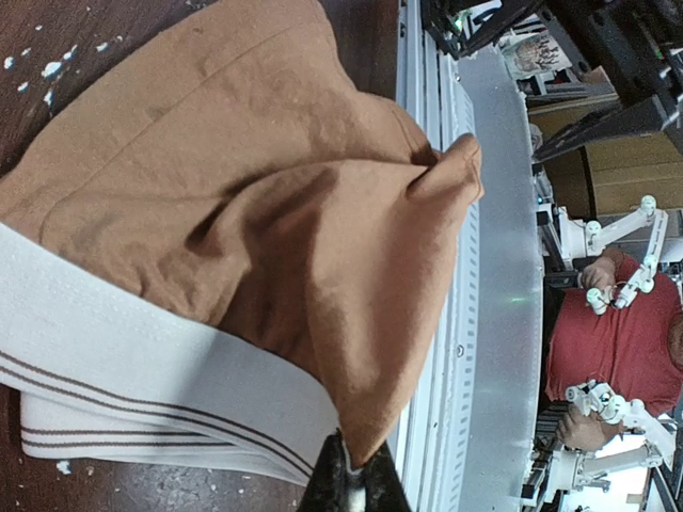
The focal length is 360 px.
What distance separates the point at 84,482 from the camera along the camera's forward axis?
75 millimetres

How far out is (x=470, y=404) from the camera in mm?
305

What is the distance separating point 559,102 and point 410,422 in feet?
9.68

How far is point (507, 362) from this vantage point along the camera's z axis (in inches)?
16.53

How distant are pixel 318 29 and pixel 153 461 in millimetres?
177

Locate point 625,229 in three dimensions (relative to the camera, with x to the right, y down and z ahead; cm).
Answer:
(72.5, -9.7, 75.7)

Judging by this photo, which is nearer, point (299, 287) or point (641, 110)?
point (299, 287)

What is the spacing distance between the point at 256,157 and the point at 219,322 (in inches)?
2.44

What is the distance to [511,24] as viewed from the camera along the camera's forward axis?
0.16 metres

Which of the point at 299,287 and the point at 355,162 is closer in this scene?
the point at 299,287

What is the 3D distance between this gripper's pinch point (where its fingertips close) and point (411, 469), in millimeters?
164

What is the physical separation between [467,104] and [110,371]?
40.4 cm

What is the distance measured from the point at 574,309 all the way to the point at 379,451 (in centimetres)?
97.6

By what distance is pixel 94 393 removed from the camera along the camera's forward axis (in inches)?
3.19

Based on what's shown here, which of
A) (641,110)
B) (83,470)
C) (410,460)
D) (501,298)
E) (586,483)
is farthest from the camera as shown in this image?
(586,483)

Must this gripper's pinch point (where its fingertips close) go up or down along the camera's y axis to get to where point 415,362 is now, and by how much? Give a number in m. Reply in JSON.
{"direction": "up", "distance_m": 0.025}

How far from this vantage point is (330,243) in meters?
0.11

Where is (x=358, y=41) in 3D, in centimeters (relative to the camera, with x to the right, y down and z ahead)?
(0.4, -14.8, 20.4)

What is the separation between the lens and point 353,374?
90 mm

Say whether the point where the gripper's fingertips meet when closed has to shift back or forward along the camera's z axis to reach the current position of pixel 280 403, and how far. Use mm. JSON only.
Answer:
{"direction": "forward", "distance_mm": 31}

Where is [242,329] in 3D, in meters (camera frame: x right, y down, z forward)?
(-0.037, 0.021, 0.117)

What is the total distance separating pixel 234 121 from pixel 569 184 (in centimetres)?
172.0

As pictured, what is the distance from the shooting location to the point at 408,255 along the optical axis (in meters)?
0.13

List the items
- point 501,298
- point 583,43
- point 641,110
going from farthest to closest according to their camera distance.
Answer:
point 501,298 → point 583,43 → point 641,110

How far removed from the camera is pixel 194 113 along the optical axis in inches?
4.25

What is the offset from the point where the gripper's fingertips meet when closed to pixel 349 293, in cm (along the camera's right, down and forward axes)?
(-0.2, -4.4, 1.3)

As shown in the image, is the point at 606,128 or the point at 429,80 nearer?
the point at 606,128
